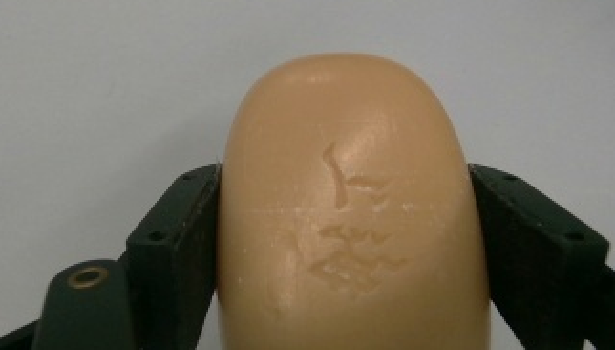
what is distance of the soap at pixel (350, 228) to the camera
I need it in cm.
Approx. 7.7 centimetres.
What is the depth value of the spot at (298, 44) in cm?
Approx. 19.7 centimetres.
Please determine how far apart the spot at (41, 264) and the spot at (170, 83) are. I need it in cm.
Approx. 9.1 centimetres.
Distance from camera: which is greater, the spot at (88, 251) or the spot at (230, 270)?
The spot at (88, 251).
